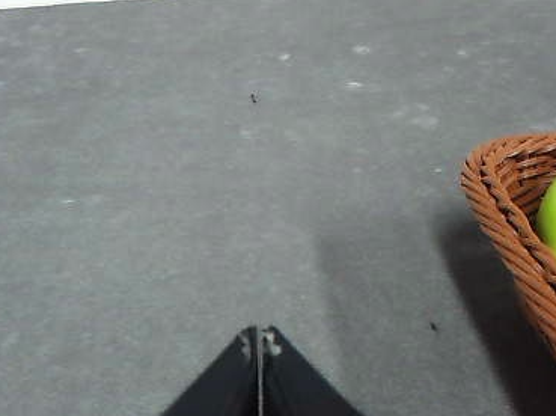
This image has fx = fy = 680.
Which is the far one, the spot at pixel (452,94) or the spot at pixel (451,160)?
The spot at pixel (452,94).
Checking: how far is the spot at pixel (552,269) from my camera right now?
0.225 metres.
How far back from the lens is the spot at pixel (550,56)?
0.538 metres.
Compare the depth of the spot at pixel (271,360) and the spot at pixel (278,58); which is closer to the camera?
The spot at pixel (271,360).
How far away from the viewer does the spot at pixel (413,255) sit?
0.341 metres.
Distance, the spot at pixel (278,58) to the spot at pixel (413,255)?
0.277 metres.
